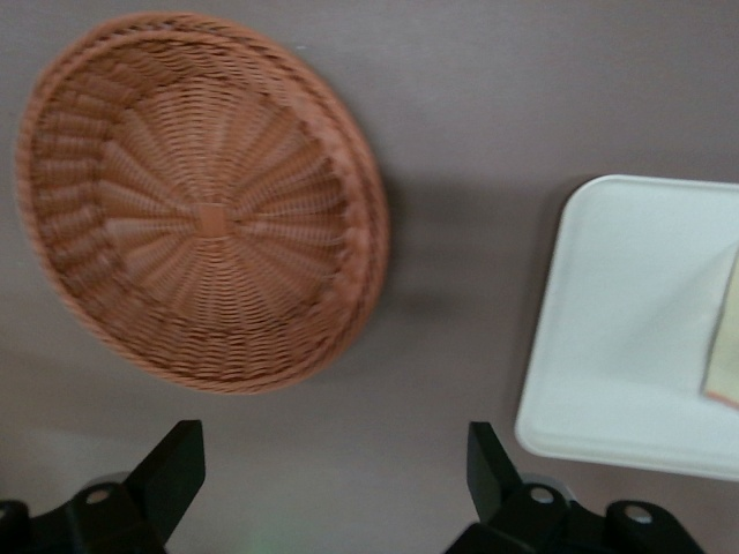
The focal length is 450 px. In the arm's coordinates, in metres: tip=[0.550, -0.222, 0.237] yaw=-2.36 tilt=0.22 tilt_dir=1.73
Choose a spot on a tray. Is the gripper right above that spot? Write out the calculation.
Tray: at (622, 322)
Going straight down, the gripper lands at: (385, 271)
Error right in the image ≈ 0.200 m
Error up in the image ≈ -0.059 m
Image right, in the arm's axes = (cos(yaw), sin(yaw)) = (cos(-2.36), sin(-2.36)) = (-0.710, -0.704)
Image up, in the arm's axes = (-sin(yaw), cos(yaw)) = (0.704, -0.710)
Move = error right × image right + error up × image up = 0.200 × (-0.710, -0.704) + (-0.059) × (0.704, -0.710) = (-0.184, -0.099) m
New position = tip + move = (0.550, -0.222) + (-0.184, -0.099) = (0.366, -0.321) m
Length of the move = √((-0.184)² + (-0.099)²) = 0.209 m
Lined up (within 0.02 m)? 0.209 ≥ 0.02, so no
